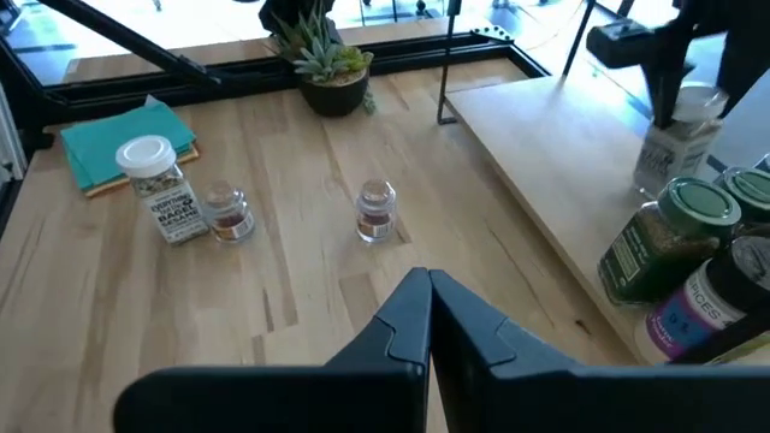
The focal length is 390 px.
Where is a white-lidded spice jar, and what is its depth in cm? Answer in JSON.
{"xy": [146, 156], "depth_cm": 33.1}
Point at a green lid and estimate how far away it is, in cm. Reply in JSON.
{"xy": [699, 208], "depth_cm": 25.0}
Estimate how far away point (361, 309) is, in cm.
36.0
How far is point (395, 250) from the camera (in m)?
0.405
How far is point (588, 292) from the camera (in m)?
0.338
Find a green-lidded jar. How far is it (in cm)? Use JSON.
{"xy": [675, 233], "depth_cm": 25.6}
